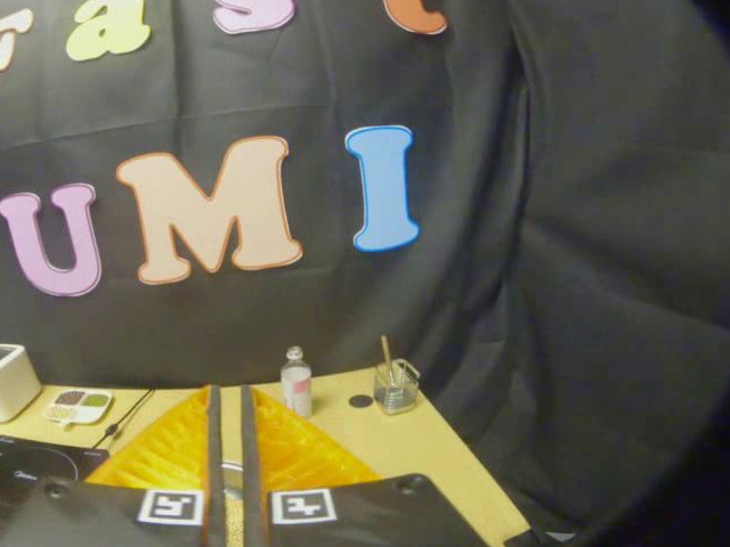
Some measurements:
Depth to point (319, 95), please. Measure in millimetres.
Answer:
744 millimetres
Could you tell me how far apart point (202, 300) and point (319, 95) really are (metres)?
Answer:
0.60 metres
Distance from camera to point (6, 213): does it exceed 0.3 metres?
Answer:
Yes
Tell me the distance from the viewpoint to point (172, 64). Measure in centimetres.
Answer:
61 centimetres
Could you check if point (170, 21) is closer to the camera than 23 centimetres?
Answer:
No
